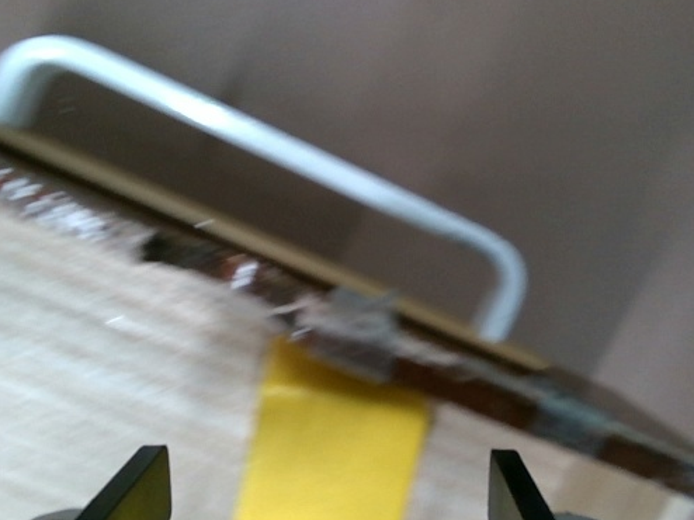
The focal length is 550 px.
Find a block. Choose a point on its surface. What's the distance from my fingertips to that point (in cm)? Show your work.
Where the fingertips would meet: pixel (335, 463), depth: about 16.4 cm
Block: pixel (330, 468), depth: about 16.1 cm
Ahead = object depth - fingertip depth = 16.1 - 16.4 = -0.3 cm
Right of the fingertips: about -0.1 cm
Down from the fingertips: about 0.1 cm
Distance = sqrt(ahead^2 + right^2 + down^2) = sqrt((-0.3)^2 + (-0.1)^2 + 0.1^2) = 0.3 cm
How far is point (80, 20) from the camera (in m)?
0.27
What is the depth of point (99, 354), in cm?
19.6
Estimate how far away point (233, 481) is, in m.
0.21
